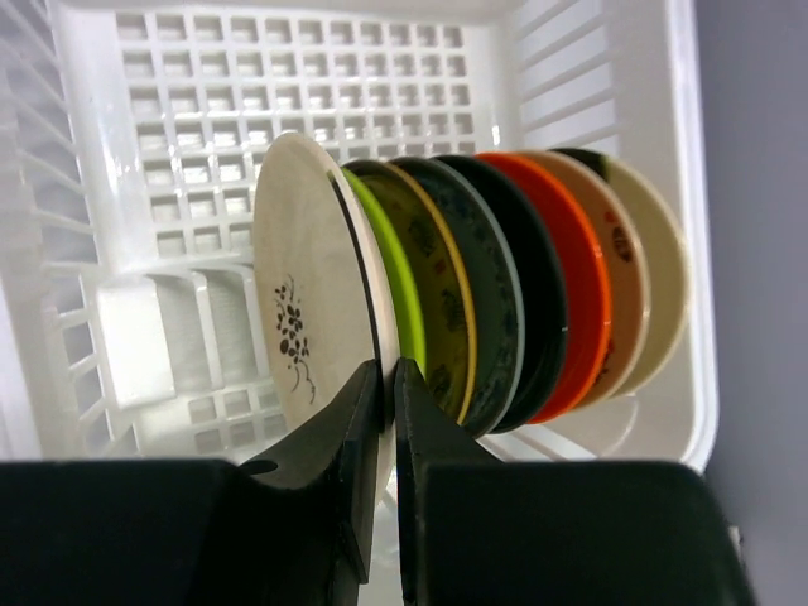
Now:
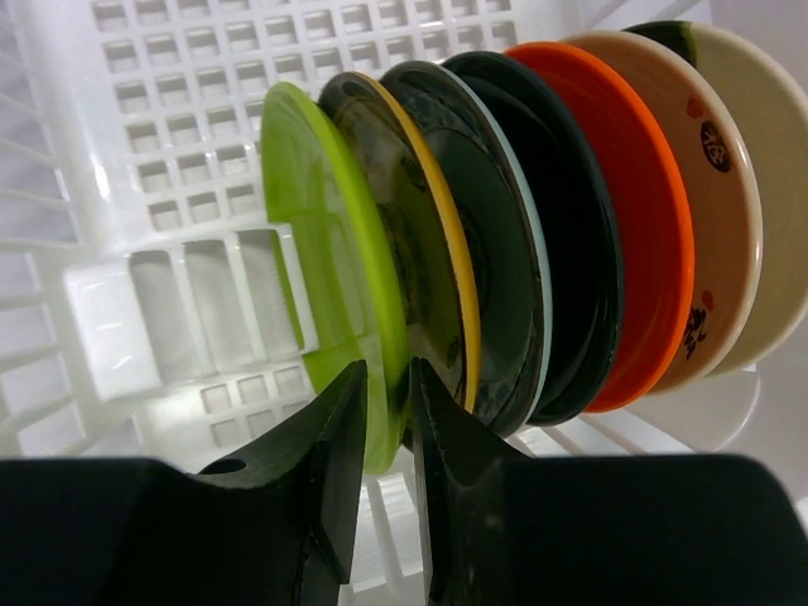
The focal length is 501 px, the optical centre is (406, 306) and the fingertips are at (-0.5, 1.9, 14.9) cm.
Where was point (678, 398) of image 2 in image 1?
[584, 415]
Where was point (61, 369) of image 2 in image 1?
[99, 377]
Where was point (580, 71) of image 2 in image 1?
[536, 179]
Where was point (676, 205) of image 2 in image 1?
[600, 278]
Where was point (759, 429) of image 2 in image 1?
[638, 438]
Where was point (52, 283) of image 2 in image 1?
[90, 300]
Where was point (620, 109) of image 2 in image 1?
[564, 209]
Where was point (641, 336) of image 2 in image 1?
[571, 368]
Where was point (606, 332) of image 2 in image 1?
[553, 364]
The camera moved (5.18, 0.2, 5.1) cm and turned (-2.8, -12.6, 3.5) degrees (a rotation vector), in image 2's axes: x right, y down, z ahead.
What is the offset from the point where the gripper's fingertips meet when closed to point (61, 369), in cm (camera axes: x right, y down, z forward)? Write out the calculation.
Same point in image 1: (99, 377)
Lens distortion: small
Without the rotation = (99, 377) rotated by (2.8, 12.6, -3.5) degrees = (239, 360)
Shift in x = 239 - 61 = 178 px
Pixels from centre = 239 - 406 = -167 px
Depth = (focal length * move right - pixels from centre * move ahead) / shift = (501 * 5.18 - (-167) * 5.1) / 178 = (2595.18 - (-851.7)) / 178 = 3446.88 / 178 = 19.4 cm
Right of the camera ≈ -13.6 cm
Down from the camera ≈ 2.5 cm
From the fingertips = (right, down, depth) - fingertips = (-13.6, 2.5, 19.4) - (-0.5, 1.9, 14.9) = (-13.1, 0.6, 4.5) cm
Between the fingers? no
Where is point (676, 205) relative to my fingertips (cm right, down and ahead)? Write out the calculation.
Same point in image 1: (600, 278)
Lens distortion: small
Without the rotation = (600, 278) rotated by (2.8, 12.6, -3.5) degrees = (739, 231)
Shift in x = 739 - 676 = 63 px
Pixels from centre = 739 - 406 = 333 px
Depth = (focal length * move right - pixels from centre * move ahead) / shift = (501 * 5.18 - 333 * 5.1) / 63 = (2595.18 - 1698.3) / 63 = 896.88 / 63 = 14.2 cm
Right of the camera = (x - centre x) * depth / focal length = (676 - 406) * 14.2 / 501 = 7.7 cm
Down from the camera = (y - centre y) * depth / focal length = (205 - 306) * 14.2 / 501 = -2.9 cm
From the fingertips = (right, down, depth) - fingertips = (7.7, -2.9, 14.2) - (-0.5, 1.9, 14.9) = (8.2, -4.8, -0.7) cm
Between the fingers? no
